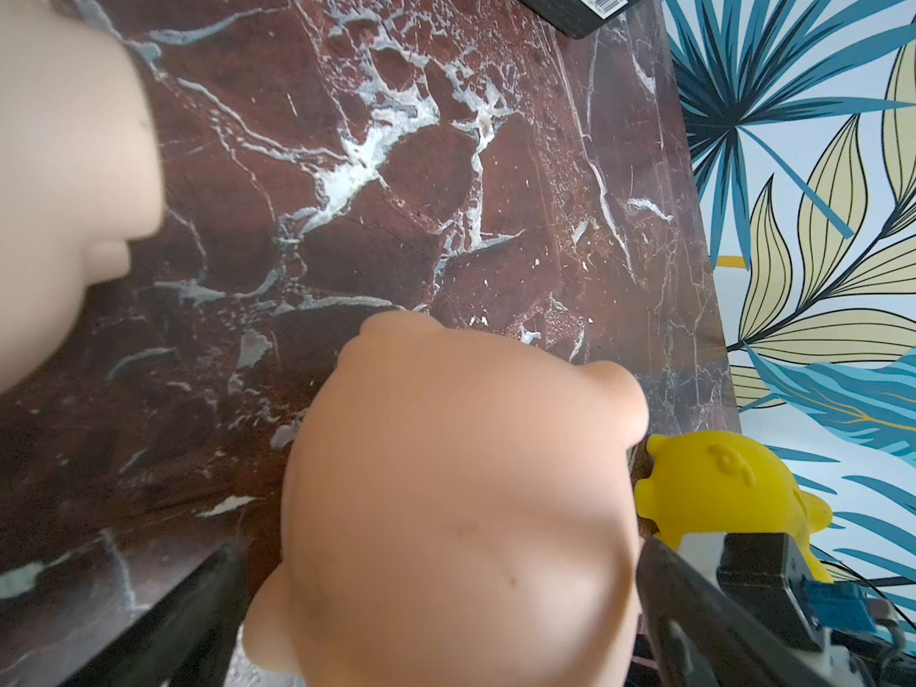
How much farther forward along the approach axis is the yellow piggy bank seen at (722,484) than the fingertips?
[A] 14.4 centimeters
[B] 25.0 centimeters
[A]
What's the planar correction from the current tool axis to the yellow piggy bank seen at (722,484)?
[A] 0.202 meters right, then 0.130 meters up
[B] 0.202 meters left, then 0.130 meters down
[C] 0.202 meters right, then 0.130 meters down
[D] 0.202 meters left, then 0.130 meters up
[C]
